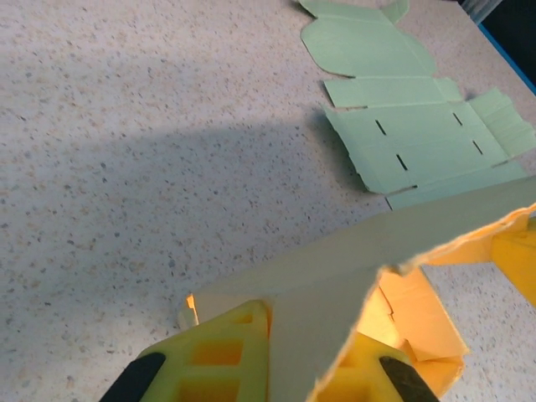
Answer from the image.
How much do the fingers need to go left or right to get in line with the paper box located at (x=337, y=286)? 1.3 cm to the right
Please tell me the depth of the paper box located at (x=337, y=286) as seen from the camera. 6.6 cm
